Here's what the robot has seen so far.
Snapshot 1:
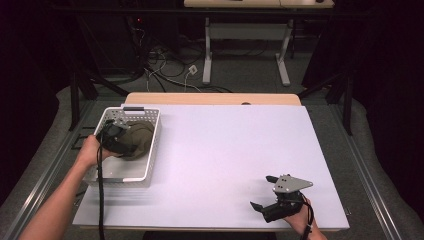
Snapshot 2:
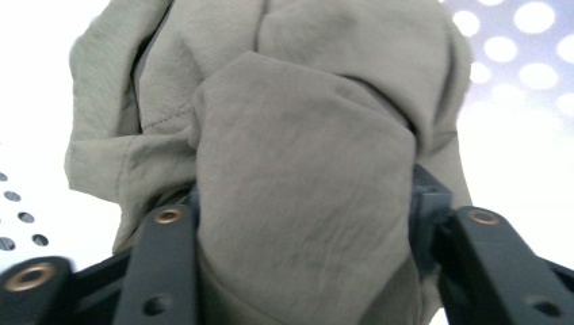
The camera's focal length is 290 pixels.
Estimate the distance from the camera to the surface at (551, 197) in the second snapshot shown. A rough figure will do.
~13 centimeters.
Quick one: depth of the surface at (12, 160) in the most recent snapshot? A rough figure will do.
~16 centimeters.
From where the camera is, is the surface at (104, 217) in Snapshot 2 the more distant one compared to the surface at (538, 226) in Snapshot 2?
Yes.
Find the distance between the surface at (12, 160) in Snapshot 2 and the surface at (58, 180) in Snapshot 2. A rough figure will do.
~3 centimeters.
